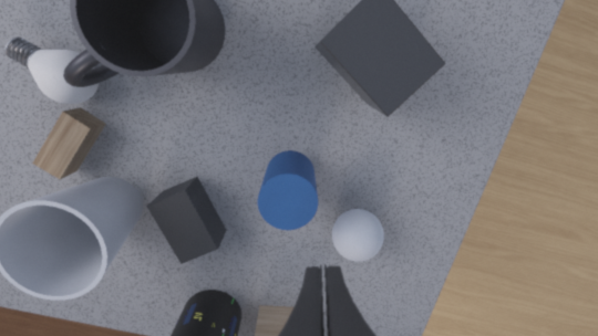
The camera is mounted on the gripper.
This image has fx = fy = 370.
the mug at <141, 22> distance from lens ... 0.276 metres
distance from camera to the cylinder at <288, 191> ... 0.247 metres
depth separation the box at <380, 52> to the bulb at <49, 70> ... 0.044 metres
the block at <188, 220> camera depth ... 0.287 metres
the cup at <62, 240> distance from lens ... 0.290 metres
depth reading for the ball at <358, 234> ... 0.284 metres
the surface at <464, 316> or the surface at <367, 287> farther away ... the surface at <464, 316>
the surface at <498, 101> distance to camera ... 0.295 metres
